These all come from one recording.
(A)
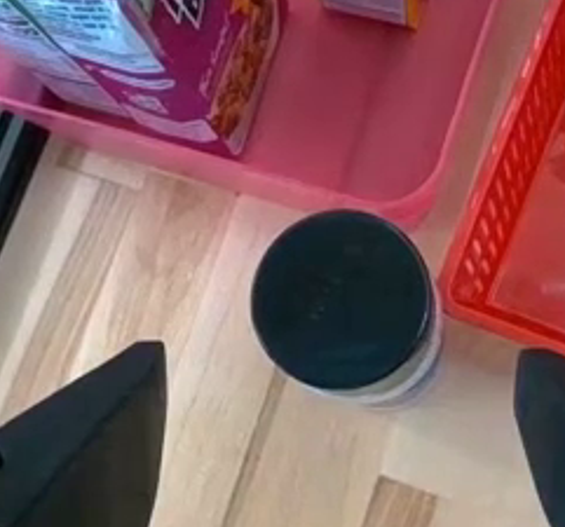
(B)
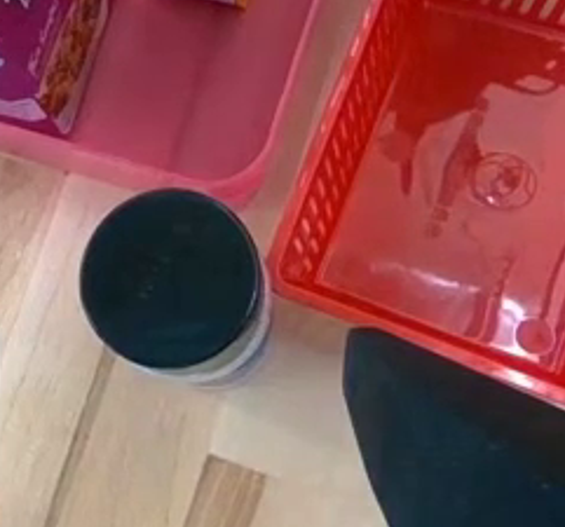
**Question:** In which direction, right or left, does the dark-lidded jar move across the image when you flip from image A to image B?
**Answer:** left

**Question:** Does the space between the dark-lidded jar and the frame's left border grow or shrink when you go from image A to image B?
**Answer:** shrink

